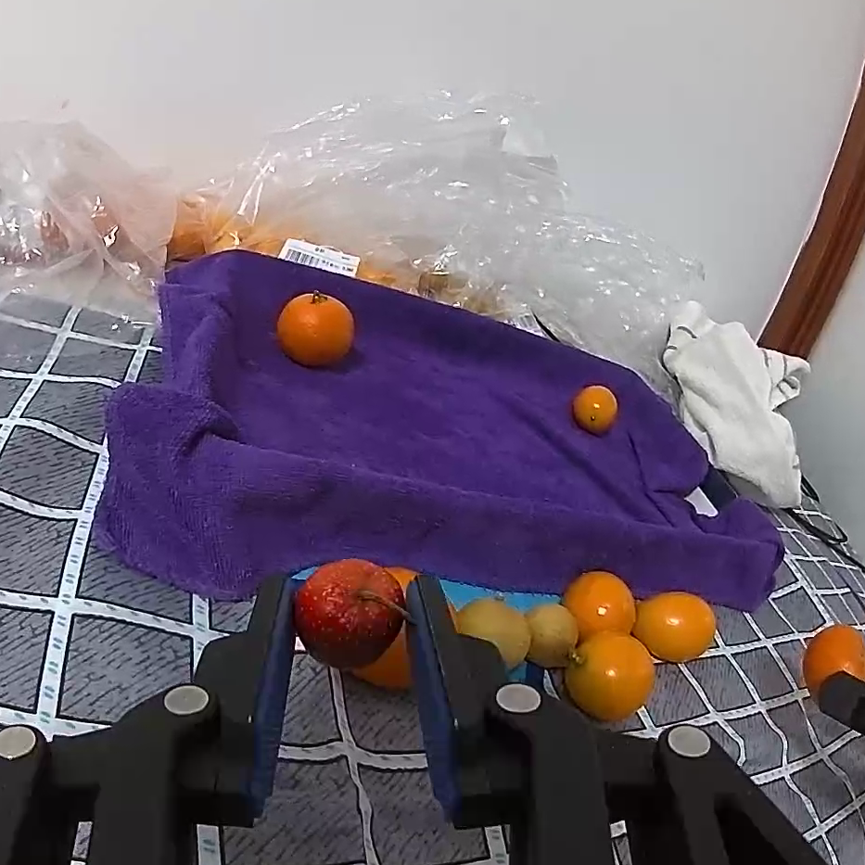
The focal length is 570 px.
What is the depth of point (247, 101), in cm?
40.8
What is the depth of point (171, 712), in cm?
7.3
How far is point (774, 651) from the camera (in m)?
0.239
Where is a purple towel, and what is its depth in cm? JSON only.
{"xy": [438, 452], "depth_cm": 28.4}
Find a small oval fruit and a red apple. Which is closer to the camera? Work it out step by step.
Small oval fruit: pixel (674, 624), depth ≈ 20.6 cm
Red apple: pixel (349, 604), depth ≈ 11.1 cm
Depths: 11.1 < 20.6
Answer: red apple
